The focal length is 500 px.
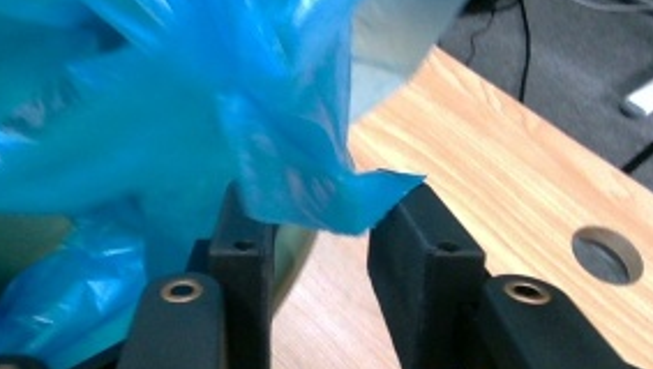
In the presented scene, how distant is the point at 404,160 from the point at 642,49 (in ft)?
5.159

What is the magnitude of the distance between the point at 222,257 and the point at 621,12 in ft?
6.711

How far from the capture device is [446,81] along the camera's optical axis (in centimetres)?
49.3

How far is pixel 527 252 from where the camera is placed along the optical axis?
0.381 m

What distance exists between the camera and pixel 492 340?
0.067m

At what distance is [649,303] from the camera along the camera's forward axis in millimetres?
368

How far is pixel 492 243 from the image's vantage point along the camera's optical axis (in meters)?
0.382

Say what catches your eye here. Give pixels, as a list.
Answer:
- bag (167,88)

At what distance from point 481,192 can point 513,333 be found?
1.188 feet

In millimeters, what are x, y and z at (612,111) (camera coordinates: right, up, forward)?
(772, 198, 1449)

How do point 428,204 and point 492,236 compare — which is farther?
point 492,236

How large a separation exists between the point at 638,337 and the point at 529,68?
1.319m

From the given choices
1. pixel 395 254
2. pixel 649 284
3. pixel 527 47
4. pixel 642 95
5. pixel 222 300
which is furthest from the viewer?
pixel 527 47

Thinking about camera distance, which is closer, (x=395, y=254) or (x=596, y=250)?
(x=395, y=254)

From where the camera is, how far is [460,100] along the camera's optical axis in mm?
478

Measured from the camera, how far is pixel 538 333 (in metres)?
0.063

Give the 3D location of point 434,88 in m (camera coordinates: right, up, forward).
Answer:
(0.100, 0.090, 0.485)

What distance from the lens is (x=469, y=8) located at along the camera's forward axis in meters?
1.696
